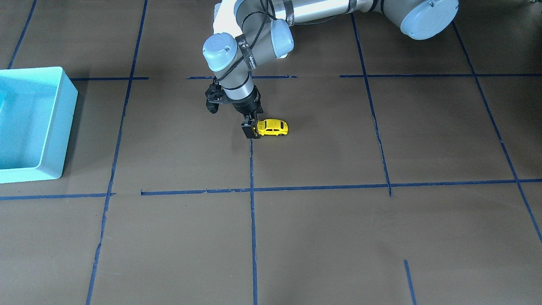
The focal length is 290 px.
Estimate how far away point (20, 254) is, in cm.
74.0
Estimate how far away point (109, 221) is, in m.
0.780
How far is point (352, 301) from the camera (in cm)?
72.7
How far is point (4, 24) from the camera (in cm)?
102.7
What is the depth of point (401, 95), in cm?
99.4
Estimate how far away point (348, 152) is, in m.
0.894
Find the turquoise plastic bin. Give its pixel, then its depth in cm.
(38, 105), 91.0 cm
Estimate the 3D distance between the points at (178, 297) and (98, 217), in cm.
30.5
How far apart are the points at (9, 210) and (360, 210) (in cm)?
94.6
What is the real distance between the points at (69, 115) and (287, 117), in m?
0.658
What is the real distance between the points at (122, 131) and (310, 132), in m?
0.576
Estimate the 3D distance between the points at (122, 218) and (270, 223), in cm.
40.0
